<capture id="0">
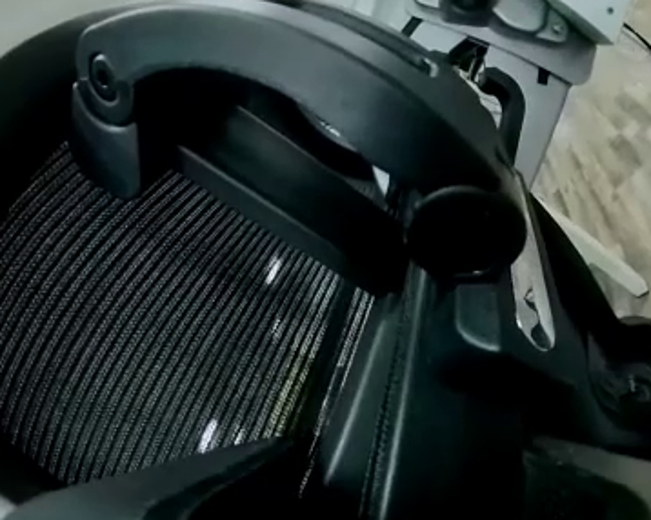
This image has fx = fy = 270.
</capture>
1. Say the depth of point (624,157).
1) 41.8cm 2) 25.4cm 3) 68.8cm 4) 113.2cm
4) 113.2cm
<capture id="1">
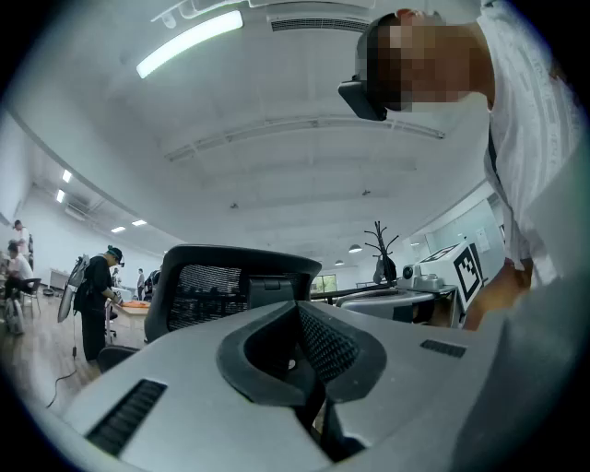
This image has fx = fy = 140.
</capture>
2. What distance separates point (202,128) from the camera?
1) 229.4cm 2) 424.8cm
1) 229.4cm
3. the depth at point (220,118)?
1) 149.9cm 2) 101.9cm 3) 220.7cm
3) 220.7cm
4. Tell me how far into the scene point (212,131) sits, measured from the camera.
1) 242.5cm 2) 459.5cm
1) 242.5cm
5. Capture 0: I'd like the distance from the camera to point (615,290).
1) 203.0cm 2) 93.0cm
2) 93.0cm
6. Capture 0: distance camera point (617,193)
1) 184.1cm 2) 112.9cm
2) 112.9cm
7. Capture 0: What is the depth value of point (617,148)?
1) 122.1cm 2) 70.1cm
1) 122.1cm
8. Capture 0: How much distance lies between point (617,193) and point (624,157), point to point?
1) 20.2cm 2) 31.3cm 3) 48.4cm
2) 31.3cm
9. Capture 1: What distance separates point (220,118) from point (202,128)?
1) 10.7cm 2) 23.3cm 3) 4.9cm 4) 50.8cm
4) 50.8cm
